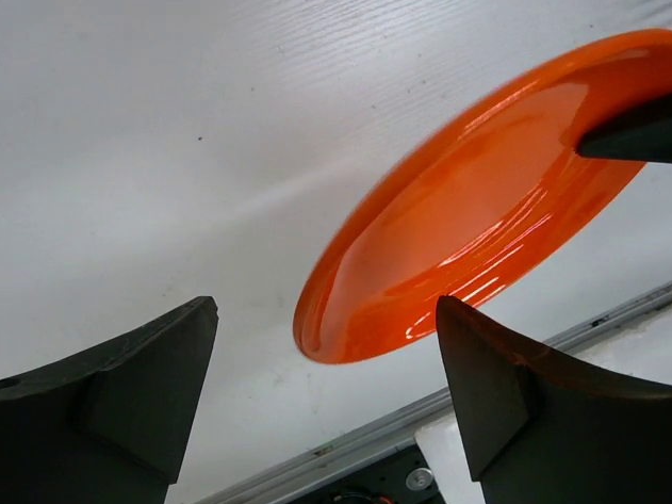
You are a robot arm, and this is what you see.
How far from the camera would you say the point at x=13, y=72 is in cm? 28.5 cm
Check if the point at x=313, y=489 is closer to camera than the plate at x=474, y=222. (yes/no) No
What depth does the camera see the point at x=359, y=401 at in cm? 40.5 cm
Is it more than 10 cm from the camera to the point at x=76, y=234? (yes/no) Yes
